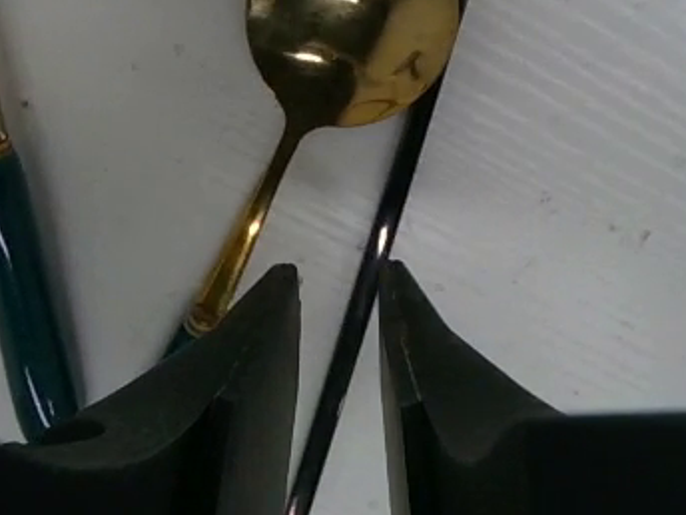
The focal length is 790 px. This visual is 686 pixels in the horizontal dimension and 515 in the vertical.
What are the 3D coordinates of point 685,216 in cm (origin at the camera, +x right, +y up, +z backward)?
(7.3, 0.9, -16.5)

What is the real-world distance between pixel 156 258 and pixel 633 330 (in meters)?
0.111

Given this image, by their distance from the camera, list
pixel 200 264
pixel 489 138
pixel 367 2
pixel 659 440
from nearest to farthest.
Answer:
pixel 659 440 → pixel 367 2 → pixel 489 138 → pixel 200 264

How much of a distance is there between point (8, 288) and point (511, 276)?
0.369 feet

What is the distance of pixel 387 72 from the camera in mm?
140

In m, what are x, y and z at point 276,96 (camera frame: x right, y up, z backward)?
(-0.013, 0.031, -0.148)

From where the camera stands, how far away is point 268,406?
0.420 ft

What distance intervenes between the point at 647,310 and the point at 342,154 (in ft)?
0.253

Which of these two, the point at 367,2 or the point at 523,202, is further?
the point at 523,202

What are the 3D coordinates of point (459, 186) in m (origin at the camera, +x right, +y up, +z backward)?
(0.025, 0.015, -0.167)

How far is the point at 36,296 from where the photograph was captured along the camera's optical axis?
182 millimetres

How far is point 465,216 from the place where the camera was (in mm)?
171

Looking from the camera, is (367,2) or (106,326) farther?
(106,326)

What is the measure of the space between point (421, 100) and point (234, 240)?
0.053m

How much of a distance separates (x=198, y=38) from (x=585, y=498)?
5.53 inches

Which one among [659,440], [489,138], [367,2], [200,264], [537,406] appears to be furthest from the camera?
[200,264]

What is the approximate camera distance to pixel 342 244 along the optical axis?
17.8cm

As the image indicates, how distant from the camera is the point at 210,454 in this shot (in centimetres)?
8.5

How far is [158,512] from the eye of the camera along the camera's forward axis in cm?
6.6

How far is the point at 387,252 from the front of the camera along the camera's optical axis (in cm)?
17.7

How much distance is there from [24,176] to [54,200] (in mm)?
11

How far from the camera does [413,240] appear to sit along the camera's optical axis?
17.5 centimetres

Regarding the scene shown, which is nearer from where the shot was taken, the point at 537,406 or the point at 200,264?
the point at 537,406
